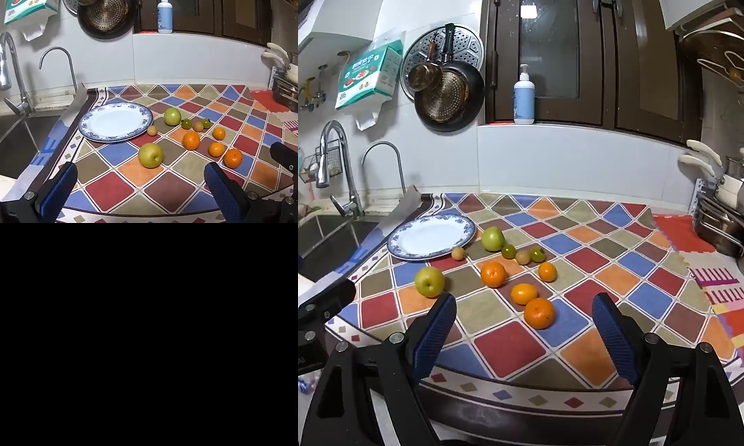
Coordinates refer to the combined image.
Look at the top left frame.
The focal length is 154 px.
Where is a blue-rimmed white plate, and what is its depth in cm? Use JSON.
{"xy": [142, 113], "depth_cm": 47.2}
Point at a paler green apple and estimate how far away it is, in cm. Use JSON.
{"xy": [172, 117], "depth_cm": 40.2}
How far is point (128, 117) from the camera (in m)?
0.464
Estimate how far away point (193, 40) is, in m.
0.531
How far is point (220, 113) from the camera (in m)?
0.468
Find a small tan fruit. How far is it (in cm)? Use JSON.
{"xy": [152, 130], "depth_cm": 37.7}
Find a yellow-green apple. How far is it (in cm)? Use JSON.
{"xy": [150, 155], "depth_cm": 27.6}
